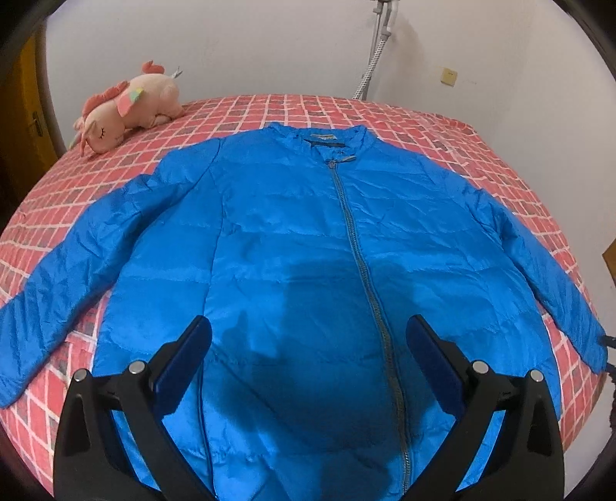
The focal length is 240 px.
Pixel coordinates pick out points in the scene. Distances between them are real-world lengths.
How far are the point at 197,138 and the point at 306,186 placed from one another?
272mm

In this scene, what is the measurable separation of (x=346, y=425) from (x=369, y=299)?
96mm

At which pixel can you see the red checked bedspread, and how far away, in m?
[270, 108], 0.498 m

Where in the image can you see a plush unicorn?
(127, 108)

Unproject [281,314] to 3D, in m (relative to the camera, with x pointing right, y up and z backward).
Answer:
(-0.019, -0.041, -0.162)

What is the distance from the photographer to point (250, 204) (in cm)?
24.2

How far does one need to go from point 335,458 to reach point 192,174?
0.318m

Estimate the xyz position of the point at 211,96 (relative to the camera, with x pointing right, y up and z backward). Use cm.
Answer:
(-44.7, 73.4, -85.6)

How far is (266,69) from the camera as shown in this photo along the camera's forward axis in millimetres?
793

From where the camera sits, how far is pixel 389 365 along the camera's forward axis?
144 mm

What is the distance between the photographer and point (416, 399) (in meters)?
0.128

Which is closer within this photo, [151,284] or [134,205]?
[151,284]

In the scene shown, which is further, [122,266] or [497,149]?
[497,149]

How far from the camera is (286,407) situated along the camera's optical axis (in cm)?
12.4

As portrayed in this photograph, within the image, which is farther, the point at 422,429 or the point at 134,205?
the point at 134,205

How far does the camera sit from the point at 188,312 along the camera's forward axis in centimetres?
15.5

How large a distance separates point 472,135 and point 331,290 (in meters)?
0.818

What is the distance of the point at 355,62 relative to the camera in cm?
78.3

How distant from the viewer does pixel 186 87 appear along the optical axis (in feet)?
2.603
